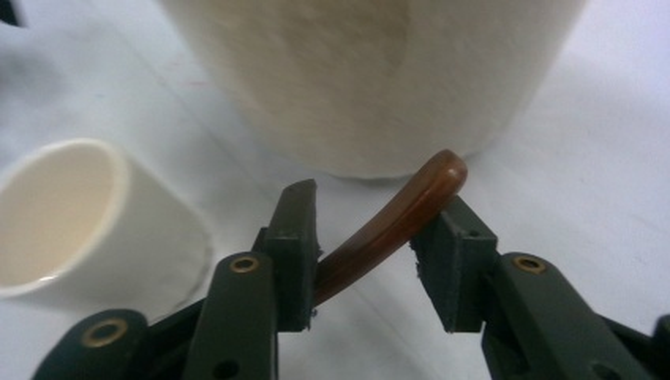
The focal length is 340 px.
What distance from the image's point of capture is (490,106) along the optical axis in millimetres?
126

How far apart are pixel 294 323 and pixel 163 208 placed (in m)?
0.09

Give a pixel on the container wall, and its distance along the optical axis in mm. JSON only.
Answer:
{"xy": [372, 72], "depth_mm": 98}

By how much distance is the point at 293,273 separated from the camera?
0.08 m

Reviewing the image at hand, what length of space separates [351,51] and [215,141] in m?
0.15

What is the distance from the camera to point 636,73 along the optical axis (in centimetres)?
17.8

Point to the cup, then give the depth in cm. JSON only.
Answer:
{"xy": [71, 214], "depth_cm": 15.3}

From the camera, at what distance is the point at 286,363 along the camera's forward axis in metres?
0.14

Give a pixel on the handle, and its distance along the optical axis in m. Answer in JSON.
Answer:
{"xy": [403, 209], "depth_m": 0.087}

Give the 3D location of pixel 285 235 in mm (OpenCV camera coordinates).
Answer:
(-11, 10, 76)

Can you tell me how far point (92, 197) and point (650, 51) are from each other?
0.955 feet

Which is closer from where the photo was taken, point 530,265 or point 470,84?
point 530,265

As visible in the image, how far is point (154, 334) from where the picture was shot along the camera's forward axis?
6.2cm

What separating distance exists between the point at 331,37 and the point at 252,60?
29 millimetres

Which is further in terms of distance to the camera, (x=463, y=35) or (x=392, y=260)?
(x=392, y=260)

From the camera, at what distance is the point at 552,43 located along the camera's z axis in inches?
4.70

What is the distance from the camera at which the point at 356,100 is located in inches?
4.31

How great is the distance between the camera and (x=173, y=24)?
0.952 ft

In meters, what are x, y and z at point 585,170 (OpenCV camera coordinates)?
(0.118, -0.010, 0.159)

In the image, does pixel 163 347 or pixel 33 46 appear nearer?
pixel 163 347
